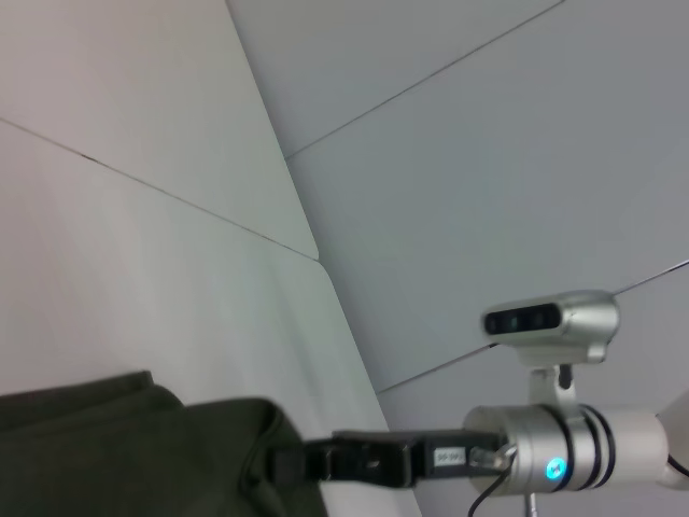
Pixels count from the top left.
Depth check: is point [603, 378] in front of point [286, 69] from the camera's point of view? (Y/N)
Y.
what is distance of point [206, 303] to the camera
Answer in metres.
0.572
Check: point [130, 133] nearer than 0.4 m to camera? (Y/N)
N.
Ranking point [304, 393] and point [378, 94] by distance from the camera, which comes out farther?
point [378, 94]
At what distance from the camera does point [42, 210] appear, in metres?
0.429
